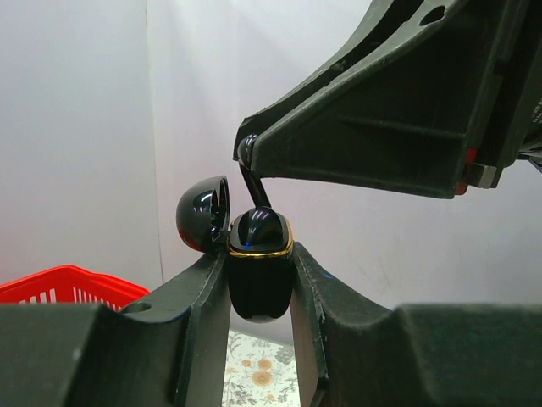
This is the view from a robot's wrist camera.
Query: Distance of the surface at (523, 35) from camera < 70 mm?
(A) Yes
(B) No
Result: (B)
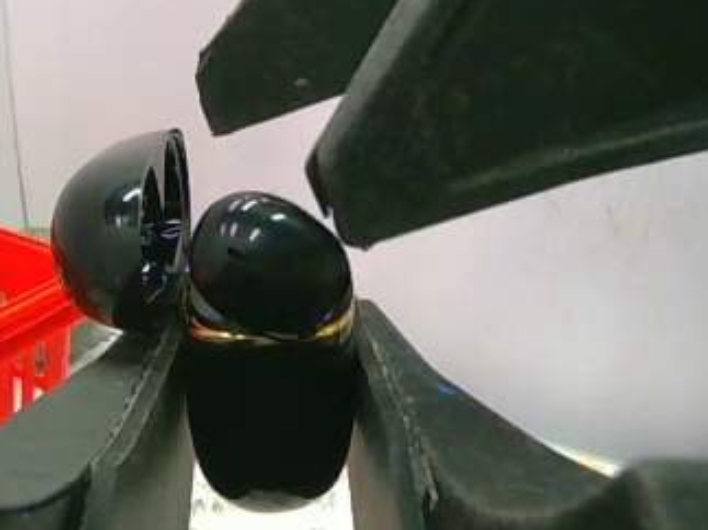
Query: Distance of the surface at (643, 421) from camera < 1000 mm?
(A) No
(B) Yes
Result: (B)
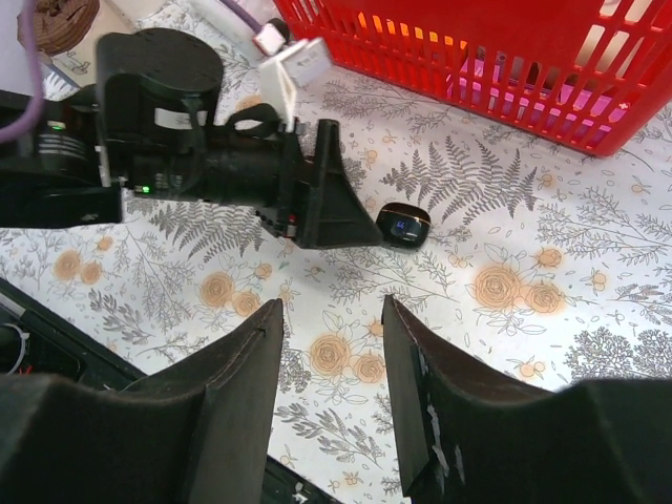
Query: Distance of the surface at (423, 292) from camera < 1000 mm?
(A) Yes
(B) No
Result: (A)
